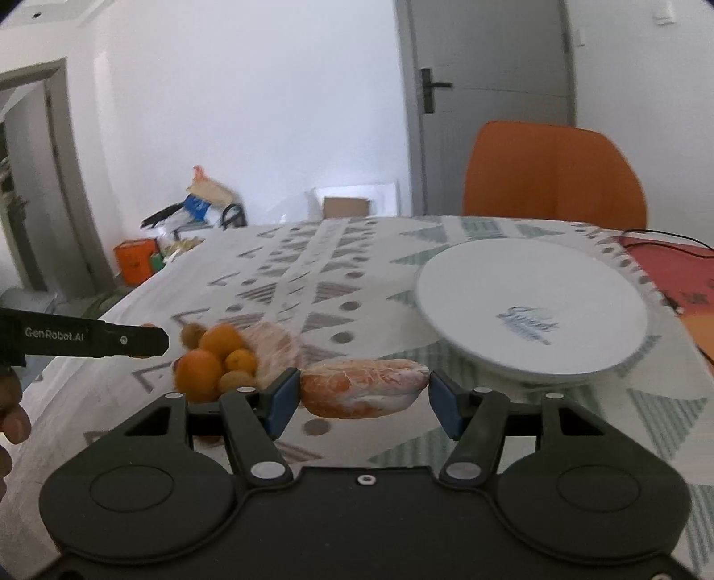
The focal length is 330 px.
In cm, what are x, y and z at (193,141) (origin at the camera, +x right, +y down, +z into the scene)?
(-108.0, -95.4, 171.3)

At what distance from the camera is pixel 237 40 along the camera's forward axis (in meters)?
1.361

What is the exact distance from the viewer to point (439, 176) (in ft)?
5.244

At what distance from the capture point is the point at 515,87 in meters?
1.282

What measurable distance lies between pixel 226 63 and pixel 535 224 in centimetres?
188.5

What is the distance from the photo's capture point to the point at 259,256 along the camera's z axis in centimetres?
45.7

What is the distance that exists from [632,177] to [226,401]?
87.5cm

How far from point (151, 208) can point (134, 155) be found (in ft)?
1.397

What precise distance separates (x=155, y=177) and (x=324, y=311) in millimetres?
2247

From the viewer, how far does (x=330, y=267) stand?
38.4 cm

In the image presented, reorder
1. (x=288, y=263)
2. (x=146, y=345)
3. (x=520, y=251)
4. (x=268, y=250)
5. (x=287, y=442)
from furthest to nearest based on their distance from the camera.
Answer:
(x=268, y=250) → (x=288, y=263) → (x=520, y=251) → (x=287, y=442) → (x=146, y=345)

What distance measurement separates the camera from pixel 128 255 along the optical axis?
6.683 feet

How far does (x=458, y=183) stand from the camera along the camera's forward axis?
1.594 meters

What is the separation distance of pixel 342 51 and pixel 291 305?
1.601 meters

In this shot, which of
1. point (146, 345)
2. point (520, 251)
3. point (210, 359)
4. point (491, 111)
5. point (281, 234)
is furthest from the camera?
point (491, 111)

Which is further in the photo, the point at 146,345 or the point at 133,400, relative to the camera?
the point at 133,400

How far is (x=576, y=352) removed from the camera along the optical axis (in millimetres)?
221

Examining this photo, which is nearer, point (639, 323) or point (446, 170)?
point (639, 323)

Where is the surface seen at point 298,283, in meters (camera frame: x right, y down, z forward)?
(-0.075, -0.012, 0.361)

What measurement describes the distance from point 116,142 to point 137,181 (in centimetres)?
39.3

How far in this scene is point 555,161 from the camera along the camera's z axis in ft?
2.182

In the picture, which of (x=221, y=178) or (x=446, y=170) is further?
(x=221, y=178)

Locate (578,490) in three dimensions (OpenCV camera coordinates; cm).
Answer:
(3.8, 3.5, 4.4)
